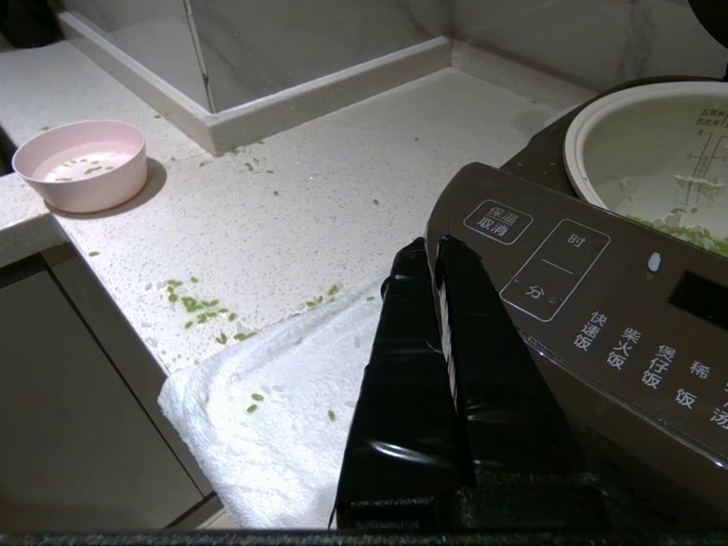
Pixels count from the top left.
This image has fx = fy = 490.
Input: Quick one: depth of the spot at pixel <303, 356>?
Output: about 0.374 m
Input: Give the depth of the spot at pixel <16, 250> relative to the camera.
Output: about 0.520 m
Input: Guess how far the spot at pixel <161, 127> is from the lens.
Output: about 0.641 m
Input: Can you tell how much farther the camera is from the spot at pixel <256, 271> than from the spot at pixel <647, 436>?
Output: about 0.320 m
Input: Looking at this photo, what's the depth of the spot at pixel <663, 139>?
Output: about 0.342 m
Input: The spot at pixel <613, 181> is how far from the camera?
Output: about 0.350 m
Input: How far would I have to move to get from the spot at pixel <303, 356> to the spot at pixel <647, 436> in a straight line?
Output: about 0.273 m
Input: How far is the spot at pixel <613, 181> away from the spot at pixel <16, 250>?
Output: about 0.560 m
